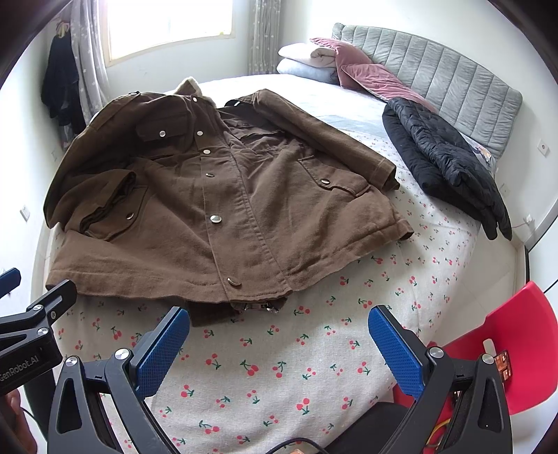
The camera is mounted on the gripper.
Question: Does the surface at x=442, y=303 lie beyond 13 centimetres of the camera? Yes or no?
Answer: yes

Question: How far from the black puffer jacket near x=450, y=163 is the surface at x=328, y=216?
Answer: It's about 36.1 centimetres.

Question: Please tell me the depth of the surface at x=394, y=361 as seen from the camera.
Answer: Close to 7.8 centimetres.

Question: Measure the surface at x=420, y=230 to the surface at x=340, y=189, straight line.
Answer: I get 17.4 centimetres.

